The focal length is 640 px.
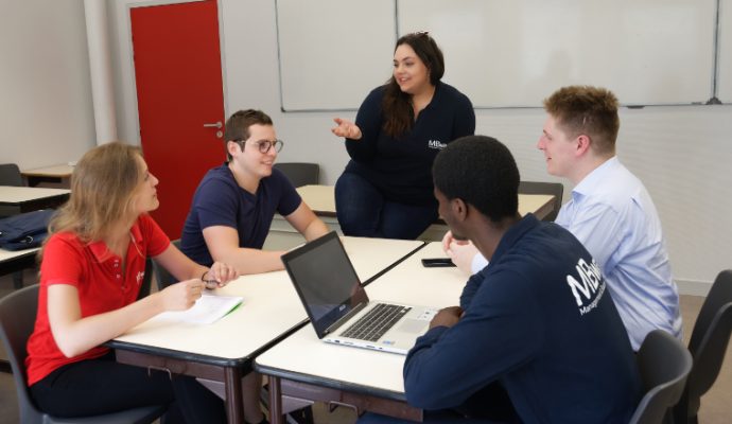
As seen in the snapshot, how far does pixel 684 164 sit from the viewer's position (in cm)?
412

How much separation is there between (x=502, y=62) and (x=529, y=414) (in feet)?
11.8

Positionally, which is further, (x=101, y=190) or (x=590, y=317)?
(x=101, y=190)

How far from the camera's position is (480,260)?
6.41 feet

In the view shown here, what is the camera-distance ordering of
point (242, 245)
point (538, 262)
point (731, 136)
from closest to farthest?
point (538, 262) → point (242, 245) → point (731, 136)

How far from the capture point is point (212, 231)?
2262 millimetres

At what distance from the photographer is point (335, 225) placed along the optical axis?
10.8ft

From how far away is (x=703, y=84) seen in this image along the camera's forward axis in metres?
3.94

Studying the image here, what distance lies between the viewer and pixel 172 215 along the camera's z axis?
6082mm

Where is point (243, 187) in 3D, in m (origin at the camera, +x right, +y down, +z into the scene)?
(-0.47, -0.10, 2.47)

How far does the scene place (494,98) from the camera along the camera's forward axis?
14.8ft

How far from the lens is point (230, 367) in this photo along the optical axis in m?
1.48

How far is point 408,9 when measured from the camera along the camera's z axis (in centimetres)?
464

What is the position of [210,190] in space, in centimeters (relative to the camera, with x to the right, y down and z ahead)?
(-57, -8, 233)

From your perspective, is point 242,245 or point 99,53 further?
point 99,53

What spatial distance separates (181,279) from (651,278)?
1484mm

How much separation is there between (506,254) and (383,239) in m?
1.57

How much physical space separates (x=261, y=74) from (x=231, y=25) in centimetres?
50

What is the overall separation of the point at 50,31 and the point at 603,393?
5.90 m

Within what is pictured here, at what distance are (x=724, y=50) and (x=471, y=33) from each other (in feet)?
5.17

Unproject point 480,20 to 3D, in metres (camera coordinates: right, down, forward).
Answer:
(0.79, -1.33, 4.44)

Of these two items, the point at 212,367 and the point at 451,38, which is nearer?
the point at 212,367

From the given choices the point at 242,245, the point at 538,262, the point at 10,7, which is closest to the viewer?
the point at 538,262
